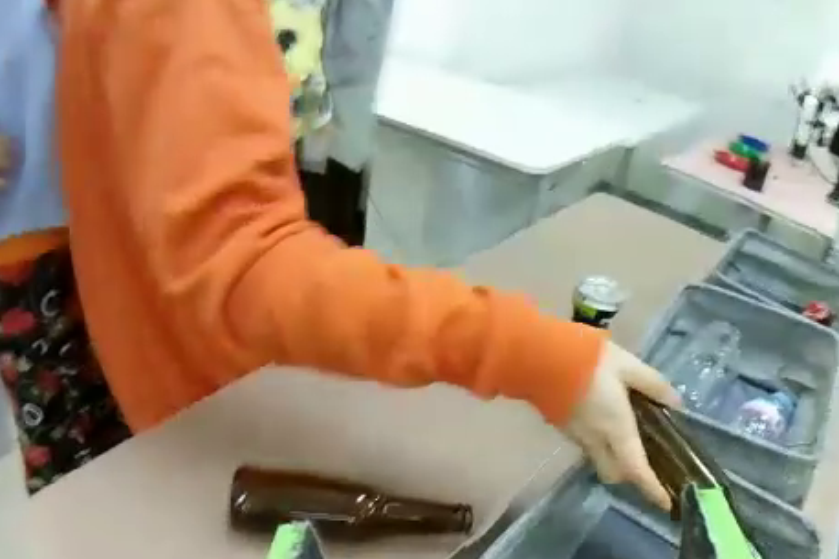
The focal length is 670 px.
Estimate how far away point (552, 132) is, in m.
1.65
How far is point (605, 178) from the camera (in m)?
3.59
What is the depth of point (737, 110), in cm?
325.3
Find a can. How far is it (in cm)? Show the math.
Location: (598, 299)
Opposite edges: (575, 294), (620, 307)
Size in pixels = √((620 − 575)² + (307 − 294)²) = 47 px
Actual size ≈ 4.9 cm
Depth = focal length × actual size / size in pixels = 670 × 4.9 / 47 = 69.9 cm
